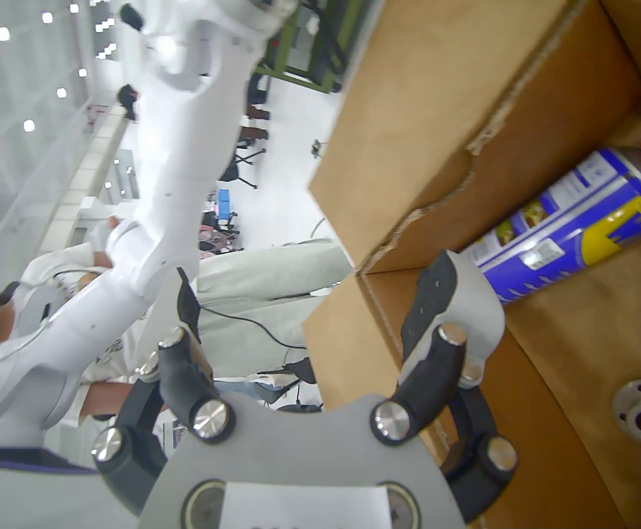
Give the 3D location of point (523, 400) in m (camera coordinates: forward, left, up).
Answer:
(0.194, -0.186, -0.127)

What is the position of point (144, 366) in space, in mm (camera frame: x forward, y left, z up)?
(76, 55, -36)

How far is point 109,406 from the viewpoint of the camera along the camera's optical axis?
52.3 cm

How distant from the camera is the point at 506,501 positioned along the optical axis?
0.459ft

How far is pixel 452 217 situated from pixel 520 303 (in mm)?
135

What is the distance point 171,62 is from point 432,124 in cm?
24.4

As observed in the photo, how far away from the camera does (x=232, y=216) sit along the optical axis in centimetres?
427.2

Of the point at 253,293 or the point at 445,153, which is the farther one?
the point at 253,293

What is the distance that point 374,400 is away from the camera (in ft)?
0.198

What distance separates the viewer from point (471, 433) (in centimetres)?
6.5

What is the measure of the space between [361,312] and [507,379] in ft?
0.470

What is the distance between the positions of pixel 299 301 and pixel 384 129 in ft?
1.972

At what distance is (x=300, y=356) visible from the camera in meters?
0.724

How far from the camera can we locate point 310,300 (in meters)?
0.731

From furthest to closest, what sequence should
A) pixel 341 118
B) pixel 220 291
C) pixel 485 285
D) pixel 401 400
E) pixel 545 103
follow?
pixel 220 291, pixel 341 118, pixel 545 103, pixel 485 285, pixel 401 400

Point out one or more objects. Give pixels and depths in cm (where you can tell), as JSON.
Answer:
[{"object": "box", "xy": [424, 125], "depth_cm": 14.8}, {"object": "blue spray can", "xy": [560, 226]}]

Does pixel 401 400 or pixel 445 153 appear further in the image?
pixel 445 153

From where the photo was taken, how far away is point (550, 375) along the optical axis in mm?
211
